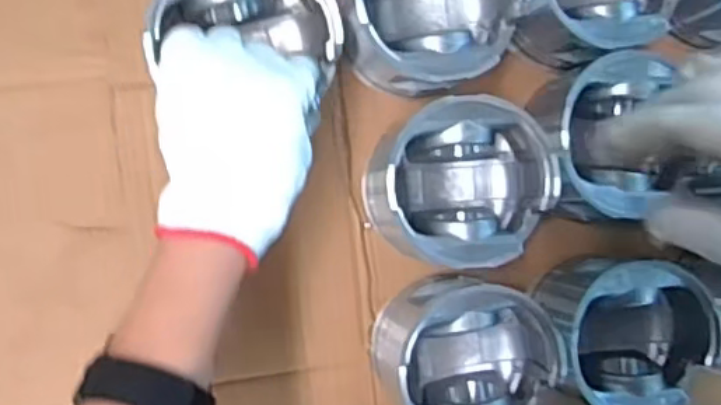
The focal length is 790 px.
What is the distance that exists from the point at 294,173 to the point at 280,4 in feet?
0.420

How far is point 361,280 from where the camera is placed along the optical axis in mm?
577

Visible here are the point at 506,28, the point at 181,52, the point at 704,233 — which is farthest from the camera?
the point at 506,28

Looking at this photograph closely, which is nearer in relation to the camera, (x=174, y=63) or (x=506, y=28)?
(x=174, y=63)

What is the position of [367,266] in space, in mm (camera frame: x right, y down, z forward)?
(5, 48, 578)

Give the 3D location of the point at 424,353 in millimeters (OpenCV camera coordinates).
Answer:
(46, 109, 558)

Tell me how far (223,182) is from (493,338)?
241 mm

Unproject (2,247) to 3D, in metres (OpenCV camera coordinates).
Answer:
(-0.247, 0.031, 0.535)

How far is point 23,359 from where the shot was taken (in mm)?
544

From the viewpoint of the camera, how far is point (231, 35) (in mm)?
455

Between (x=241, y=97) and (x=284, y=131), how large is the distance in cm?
3.1

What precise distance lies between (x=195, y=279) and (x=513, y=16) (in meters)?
0.269

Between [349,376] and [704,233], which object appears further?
[349,376]

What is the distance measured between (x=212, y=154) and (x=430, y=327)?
0.594 feet

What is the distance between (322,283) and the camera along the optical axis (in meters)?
0.571

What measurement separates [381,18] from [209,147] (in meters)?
0.180

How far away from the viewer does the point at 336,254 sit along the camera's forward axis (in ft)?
1.879

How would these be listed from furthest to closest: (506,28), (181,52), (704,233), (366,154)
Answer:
(366,154)
(506,28)
(181,52)
(704,233)

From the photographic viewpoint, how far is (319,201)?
56.9cm

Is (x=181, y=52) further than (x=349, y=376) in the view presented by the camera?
No

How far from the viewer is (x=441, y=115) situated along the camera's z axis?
50.2 centimetres

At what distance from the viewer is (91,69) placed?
0.538 m

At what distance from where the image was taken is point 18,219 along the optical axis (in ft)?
1.756
